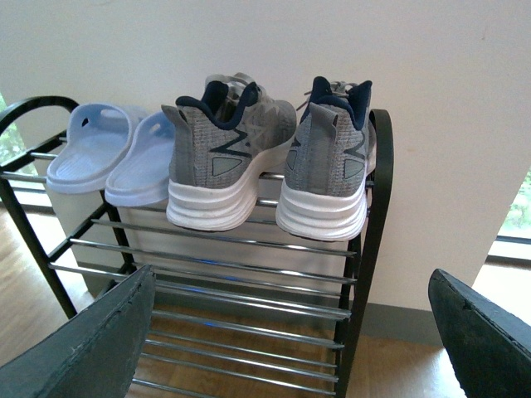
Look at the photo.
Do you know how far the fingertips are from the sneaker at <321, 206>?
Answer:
7.4 inches
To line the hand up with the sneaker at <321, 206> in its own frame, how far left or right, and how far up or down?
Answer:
1.5 inches right; 2.9 inches down
